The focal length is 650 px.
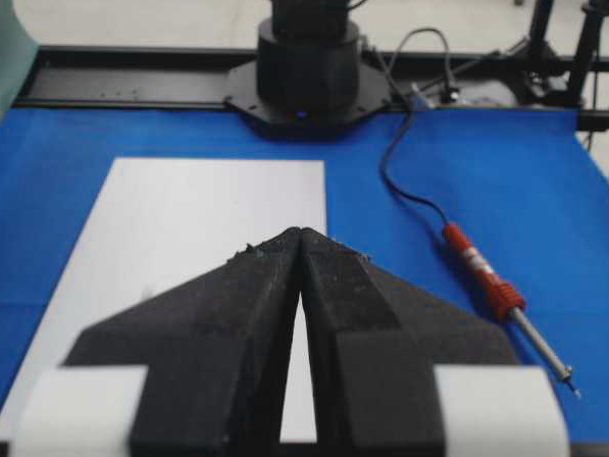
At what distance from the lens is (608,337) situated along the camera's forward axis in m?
0.473

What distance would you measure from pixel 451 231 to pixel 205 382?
0.485 m

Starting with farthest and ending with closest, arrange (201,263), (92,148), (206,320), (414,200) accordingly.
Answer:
(92,148) → (414,200) → (201,263) → (206,320)

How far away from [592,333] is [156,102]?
503 mm

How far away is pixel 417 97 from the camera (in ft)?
2.435

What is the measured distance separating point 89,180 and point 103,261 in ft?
0.431

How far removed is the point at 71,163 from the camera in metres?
0.637

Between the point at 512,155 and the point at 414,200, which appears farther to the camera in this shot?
the point at 512,155

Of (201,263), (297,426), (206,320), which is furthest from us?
(201,263)

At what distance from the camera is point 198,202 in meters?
0.586

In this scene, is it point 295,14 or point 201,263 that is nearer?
point 201,263

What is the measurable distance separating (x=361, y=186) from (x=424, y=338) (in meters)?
0.544

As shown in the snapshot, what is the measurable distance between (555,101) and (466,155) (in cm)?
15.8

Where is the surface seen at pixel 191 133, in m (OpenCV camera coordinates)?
(-0.121, -0.102, 0.693)

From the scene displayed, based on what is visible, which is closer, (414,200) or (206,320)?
(206,320)

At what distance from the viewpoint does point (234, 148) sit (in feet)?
2.197

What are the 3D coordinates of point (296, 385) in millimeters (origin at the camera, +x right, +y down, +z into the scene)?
(-5, 101, 419)

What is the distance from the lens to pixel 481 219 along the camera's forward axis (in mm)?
581

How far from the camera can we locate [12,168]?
0.627 m

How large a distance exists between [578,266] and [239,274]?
48.4cm

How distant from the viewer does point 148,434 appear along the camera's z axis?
63 mm

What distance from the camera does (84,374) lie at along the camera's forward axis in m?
0.070

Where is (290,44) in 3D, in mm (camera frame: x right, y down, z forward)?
(-14, -182, 641)
